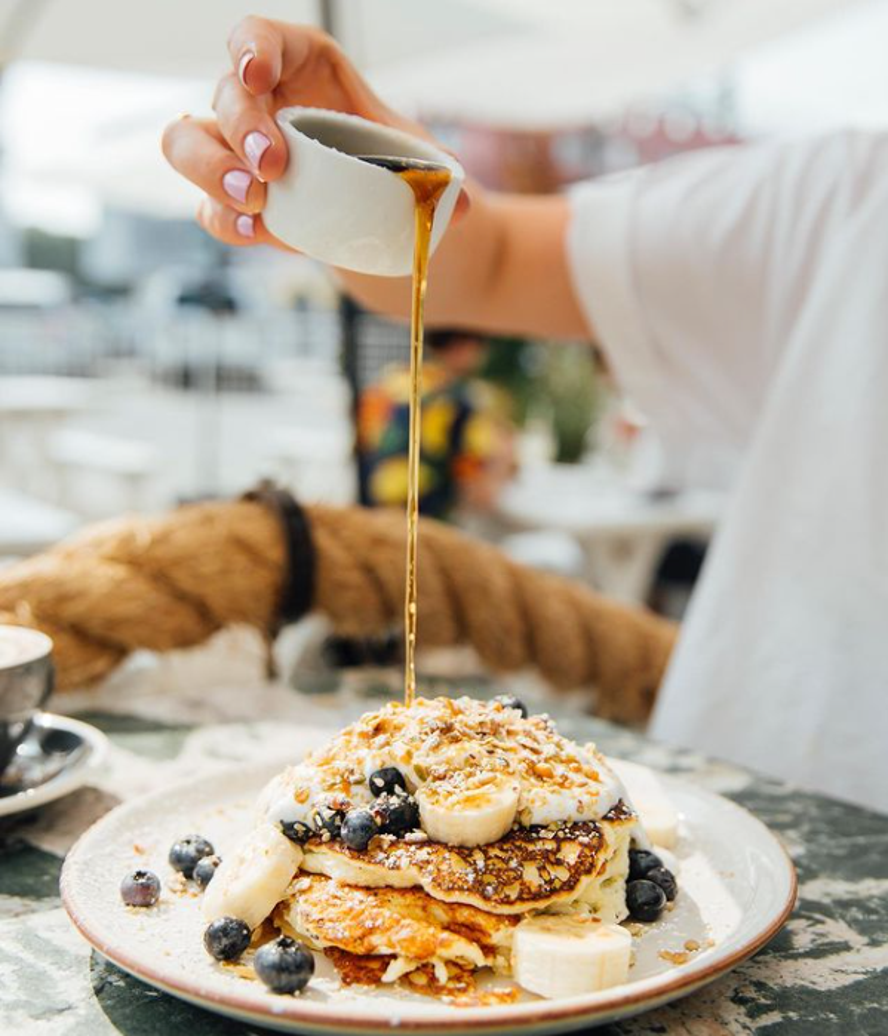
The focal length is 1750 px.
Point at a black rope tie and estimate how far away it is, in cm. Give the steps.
Pixel: (294, 552)
Opposite edges: (279, 486), (301, 617)
Size in pixels = √((301 − 279)² + (617 − 486)²) = 133 px
Actual size ≈ 7.5 cm
Distance = focal length × actual size ÷ size in pixels = 1750 × 7.5 ÷ 133 = 98.7 cm
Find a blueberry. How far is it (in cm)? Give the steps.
Pixel: (285, 965)
Opposite edges: (257, 955), (310, 975)
Size in pixels = √((310 − 257)² + (975 − 955)²) = 57 px
Actual size ≈ 1.8 cm
Distance = focal length × actual size ÷ size in pixels = 1750 × 1.8 ÷ 57 = 55.3 cm
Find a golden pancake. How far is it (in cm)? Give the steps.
Pixel: (489, 864)
Opposite edges: (303, 867), (626, 861)
Size in pixels = √((626 − 303)² + (867 − 861)²) = 323 px
Actual size ≈ 10.8 cm
Distance = focal length × actual size ÷ size in pixels = 1750 × 10.8 ÷ 323 = 58.5 cm
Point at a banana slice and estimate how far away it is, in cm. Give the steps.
Pixel: (570, 956)
Opposite edges: (512, 956), (629, 955)
Size in pixels = √((629 − 512)² + (956 − 955)²) = 117 px
Actual size ≈ 3.7 cm
Distance = focal length × actual size ÷ size in pixels = 1750 × 3.7 ÷ 117 = 55.3 cm
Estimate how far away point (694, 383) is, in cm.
111.8
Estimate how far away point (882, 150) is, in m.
0.99
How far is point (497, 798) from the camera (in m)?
0.59
